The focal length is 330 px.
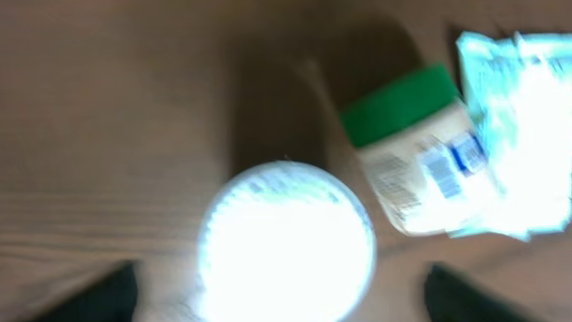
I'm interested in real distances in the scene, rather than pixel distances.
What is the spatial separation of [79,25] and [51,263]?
0.164m

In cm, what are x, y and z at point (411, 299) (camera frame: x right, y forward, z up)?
(9.2, 24.0, -10.1)

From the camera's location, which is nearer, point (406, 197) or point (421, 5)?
point (406, 197)

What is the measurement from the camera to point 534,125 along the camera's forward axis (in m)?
0.209

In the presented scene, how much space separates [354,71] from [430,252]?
14.2 cm

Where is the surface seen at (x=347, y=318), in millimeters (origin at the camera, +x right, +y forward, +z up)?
(44, 238, -115)

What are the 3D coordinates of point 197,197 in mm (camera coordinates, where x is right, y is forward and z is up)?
(-61, 226, -25)

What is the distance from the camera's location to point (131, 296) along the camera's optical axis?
0.092m

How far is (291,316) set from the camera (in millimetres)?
142

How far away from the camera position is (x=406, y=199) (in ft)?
0.563

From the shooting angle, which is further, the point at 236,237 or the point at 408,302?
the point at 408,302

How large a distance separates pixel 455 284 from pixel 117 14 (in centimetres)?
24.3

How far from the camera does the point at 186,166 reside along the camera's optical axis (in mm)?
225

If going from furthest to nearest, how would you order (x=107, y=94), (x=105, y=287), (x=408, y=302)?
(x=408, y=302)
(x=107, y=94)
(x=105, y=287)

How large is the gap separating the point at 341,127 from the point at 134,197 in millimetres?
151

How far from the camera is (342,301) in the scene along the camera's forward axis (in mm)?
146

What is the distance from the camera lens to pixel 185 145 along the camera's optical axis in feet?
0.736

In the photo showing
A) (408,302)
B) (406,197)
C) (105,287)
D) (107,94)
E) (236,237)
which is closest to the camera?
(105,287)

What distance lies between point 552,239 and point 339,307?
0.201 metres

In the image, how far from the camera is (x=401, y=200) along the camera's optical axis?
17.3cm

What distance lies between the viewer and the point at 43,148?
218 millimetres

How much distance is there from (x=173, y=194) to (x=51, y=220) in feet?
0.282

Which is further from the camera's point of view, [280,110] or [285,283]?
[280,110]
